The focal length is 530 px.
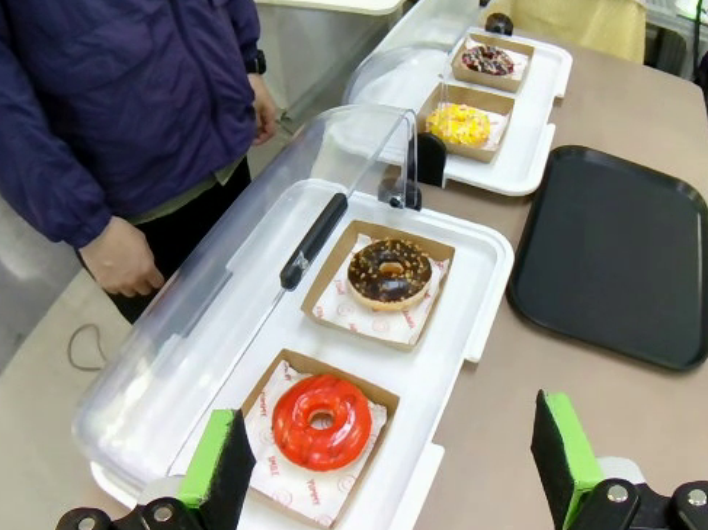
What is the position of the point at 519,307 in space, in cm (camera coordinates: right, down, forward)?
(18.5, 4.7, 56.9)

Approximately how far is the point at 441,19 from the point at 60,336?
157.3 centimetres

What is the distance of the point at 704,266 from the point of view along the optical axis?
1.976ft

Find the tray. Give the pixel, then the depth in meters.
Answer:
(622, 251), 0.624 meters

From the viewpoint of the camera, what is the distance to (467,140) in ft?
2.385

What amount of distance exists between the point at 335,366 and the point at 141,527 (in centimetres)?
41.3

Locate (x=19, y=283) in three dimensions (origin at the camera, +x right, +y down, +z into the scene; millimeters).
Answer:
(-1303, 79, 1771)

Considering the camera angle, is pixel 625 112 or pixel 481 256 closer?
pixel 481 256

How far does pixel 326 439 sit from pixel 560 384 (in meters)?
0.250

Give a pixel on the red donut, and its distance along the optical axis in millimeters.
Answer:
(319, 423), 473 millimeters

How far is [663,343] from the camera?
0.536m

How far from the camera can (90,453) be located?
1.476 feet

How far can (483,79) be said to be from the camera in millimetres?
846

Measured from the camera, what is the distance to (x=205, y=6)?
1.936 ft

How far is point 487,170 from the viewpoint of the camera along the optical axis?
708mm

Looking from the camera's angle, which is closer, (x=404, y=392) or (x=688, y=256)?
(x=404, y=392)

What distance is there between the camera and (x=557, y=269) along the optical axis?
0.611 meters

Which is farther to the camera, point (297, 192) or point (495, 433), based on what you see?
point (297, 192)

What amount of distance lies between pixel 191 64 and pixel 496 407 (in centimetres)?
53.5
